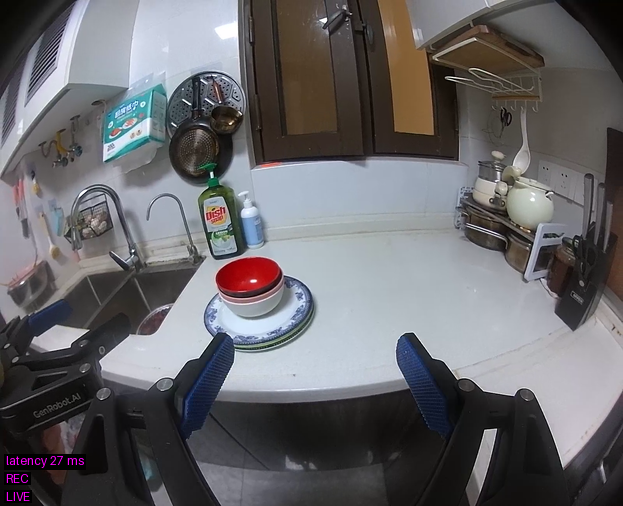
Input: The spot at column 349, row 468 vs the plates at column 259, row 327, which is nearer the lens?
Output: the plates at column 259, row 327
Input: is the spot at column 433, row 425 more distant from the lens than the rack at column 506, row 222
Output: No
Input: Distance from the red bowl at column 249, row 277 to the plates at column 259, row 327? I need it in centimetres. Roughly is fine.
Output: 10 cm or so.
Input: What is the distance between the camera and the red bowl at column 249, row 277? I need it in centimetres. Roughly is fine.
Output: Estimated at 46 cm.
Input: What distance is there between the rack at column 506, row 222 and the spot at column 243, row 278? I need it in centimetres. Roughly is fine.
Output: Around 69 cm.
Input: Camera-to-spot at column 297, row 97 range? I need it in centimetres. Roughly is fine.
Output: The camera is 63 cm from the spot at column 297, row 97.
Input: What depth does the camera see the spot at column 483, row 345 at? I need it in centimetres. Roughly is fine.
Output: Somewhere near 33 cm.
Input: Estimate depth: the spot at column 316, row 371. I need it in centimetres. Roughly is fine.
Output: 33 cm or so.
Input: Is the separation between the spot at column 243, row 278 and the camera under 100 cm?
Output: Yes
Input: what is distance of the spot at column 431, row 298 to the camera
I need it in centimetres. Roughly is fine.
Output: 46 cm.
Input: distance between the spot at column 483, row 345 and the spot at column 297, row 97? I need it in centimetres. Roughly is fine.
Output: approx 83 cm
